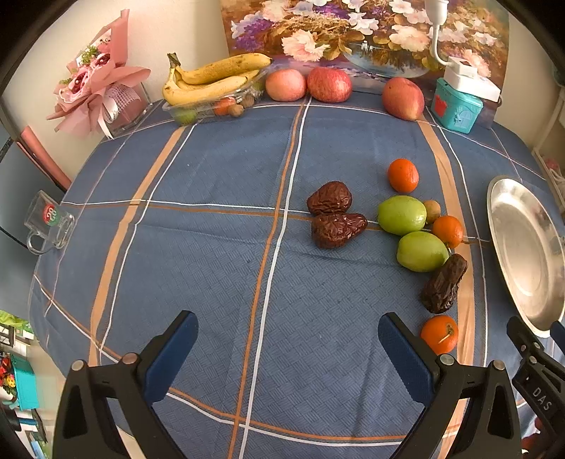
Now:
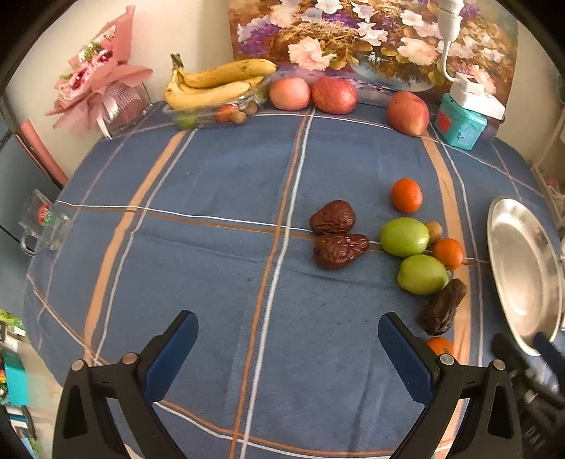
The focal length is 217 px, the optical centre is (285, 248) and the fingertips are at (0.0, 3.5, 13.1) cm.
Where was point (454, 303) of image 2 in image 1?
[454, 278]
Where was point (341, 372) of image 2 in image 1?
[342, 352]
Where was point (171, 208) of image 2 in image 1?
[173, 199]
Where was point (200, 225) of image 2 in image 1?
[201, 213]
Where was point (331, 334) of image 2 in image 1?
[330, 312]
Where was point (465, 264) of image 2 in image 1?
[466, 243]
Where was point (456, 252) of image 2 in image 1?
[455, 229]
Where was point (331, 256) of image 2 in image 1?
[328, 233]
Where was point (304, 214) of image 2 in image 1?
[301, 196]
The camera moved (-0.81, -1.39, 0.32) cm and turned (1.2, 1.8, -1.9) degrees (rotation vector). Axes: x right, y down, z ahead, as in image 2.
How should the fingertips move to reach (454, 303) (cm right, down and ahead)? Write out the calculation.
In image 1: (454, 278)
Lens distortion: too large to triangulate
Depth by eye ≈ 13.4 cm
Right of the camera ≈ 13.8 cm
Down from the camera ≈ 4.5 cm
From the fingertips = (right, down, depth) - fingertips = (13.8, 4.5, 13.4) - (0.0, 3.5, 13.1) = (13.8, 1.0, 0.3) cm
Between the fingers? no
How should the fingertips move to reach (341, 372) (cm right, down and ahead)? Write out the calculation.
In image 1: (342, 352)
Lens distortion: too large to triangulate
Depth by eye ≈ 15.8 cm
Right of the camera ≈ 4.7 cm
Down from the camera ≈ 10.5 cm
From the fingertips = (right, down, depth) - fingertips = (4.7, 10.5, 15.8) - (0.0, 3.5, 13.1) = (4.7, 7.0, 2.7) cm
Between the fingers? no
